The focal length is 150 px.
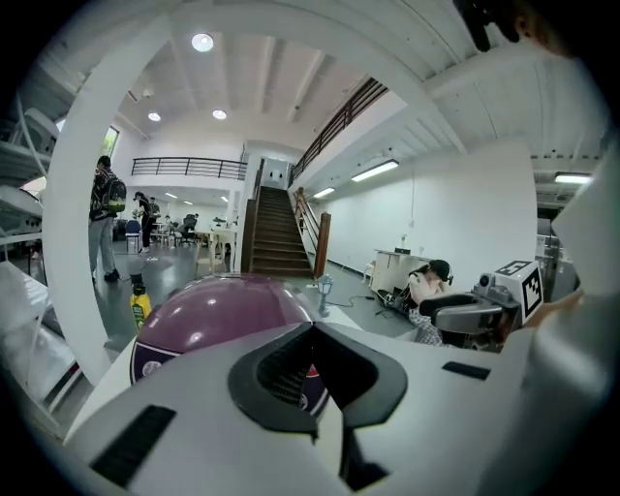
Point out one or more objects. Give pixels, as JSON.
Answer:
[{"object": "cooker", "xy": [217, 309]}]

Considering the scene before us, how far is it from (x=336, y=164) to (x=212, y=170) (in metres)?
5.405

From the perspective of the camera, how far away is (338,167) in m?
2.958

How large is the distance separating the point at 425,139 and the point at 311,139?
605.0 centimetres

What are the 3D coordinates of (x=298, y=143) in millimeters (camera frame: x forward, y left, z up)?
(6033, 541, 5014)

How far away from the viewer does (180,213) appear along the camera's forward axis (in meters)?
5.656

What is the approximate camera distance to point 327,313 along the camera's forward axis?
655 millimetres

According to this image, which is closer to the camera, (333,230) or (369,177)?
(369,177)

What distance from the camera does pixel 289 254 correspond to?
321.5cm

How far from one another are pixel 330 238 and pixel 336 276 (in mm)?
2071

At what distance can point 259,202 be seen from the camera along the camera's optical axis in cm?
462.2

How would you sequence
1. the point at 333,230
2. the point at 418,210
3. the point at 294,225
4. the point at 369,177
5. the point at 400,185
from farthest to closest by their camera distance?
the point at 333,230
the point at 294,225
the point at 369,177
the point at 400,185
the point at 418,210

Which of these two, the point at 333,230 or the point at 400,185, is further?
the point at 333,230

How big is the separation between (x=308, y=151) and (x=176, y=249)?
5.282m

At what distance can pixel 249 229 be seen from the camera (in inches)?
91.68

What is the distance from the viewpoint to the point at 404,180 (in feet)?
8.112

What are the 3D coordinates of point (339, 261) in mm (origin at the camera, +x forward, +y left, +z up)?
(4527, -916, -358)

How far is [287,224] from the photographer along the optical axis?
4171mm
